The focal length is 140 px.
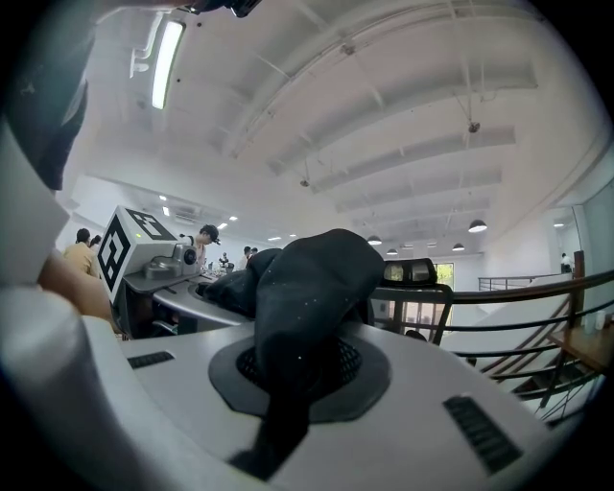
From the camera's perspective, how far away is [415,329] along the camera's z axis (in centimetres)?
64.1

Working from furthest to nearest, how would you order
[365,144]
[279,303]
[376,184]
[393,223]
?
[393,223], [376,184], [365,144], [279,303]

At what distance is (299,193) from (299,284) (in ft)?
14.724

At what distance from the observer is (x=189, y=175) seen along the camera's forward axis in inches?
105.92

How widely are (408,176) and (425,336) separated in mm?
4089

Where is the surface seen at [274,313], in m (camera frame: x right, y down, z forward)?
(-0.017, 0.037, 0.071)

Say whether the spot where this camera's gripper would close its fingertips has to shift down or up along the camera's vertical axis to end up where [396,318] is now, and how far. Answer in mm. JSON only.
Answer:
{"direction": "down", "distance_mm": 416}

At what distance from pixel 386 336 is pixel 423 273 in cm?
89.7

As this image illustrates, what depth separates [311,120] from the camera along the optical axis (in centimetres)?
216.9

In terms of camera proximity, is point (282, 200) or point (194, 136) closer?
point (194, 136)

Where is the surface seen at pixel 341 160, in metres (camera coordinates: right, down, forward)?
(0.808, -1.997, 3.204)

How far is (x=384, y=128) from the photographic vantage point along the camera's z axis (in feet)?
7.050

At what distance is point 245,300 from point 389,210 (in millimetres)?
5530

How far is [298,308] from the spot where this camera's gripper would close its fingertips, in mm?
39

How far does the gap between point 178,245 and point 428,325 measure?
40.98 inches

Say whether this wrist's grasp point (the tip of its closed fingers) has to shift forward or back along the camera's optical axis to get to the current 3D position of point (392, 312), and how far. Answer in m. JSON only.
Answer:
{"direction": "forward", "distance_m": 0.669}

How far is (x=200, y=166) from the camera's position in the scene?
2693mm

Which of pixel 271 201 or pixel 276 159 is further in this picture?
pixel 271 201

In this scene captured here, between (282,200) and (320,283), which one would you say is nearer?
(320,283)

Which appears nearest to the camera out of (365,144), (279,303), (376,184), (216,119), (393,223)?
(279,303)

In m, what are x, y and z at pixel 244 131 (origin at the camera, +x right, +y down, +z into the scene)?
(-1.176, -2.051, 2.167)

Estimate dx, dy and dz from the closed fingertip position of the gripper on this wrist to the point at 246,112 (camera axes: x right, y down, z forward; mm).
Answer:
(-1012, -2202, 1697)

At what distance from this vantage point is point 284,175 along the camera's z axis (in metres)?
3.691

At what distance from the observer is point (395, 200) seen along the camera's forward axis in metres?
4.081

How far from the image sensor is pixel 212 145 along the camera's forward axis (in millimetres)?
2436

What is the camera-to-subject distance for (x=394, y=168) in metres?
3.101

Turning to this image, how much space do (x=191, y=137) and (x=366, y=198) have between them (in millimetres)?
4932
